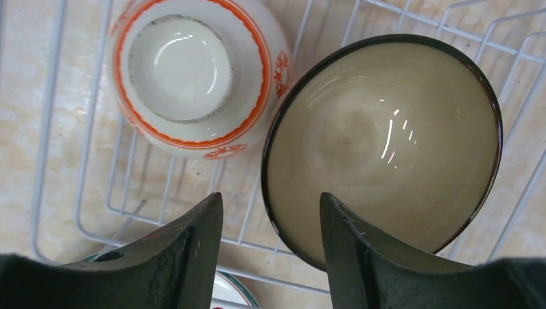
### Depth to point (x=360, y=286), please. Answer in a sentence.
I'd estimate 7.6 centimetres.

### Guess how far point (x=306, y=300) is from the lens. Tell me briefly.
Looks like 27.1 centimetres.

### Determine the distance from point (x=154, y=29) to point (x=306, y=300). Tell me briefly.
Straight line: 25.0 centimetres.

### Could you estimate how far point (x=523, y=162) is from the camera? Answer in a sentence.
The camera is 24.6 centimetres from point (x=523, y=162).

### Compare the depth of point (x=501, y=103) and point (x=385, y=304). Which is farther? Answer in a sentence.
Point (x=501, y=103) is more distant.

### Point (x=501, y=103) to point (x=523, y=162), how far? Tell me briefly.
Around 5.8 centimetres.

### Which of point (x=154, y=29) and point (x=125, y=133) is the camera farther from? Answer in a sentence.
Point (x=125, y=133) is deeper.

